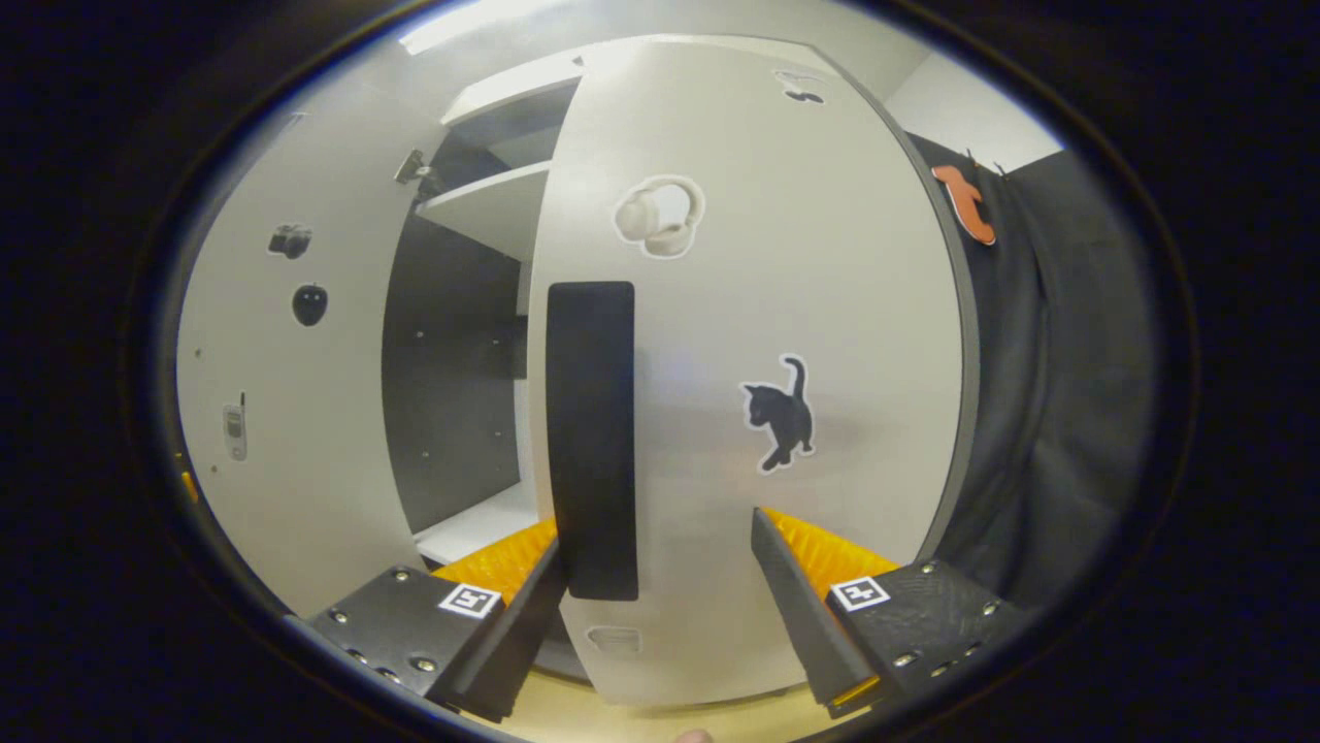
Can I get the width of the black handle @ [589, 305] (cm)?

3.1 centimetres.

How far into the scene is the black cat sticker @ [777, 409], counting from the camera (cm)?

14.5 centimetres.

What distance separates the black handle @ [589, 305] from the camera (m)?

0.110 metres.

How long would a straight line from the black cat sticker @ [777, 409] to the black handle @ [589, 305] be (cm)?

9.7 centimetres.

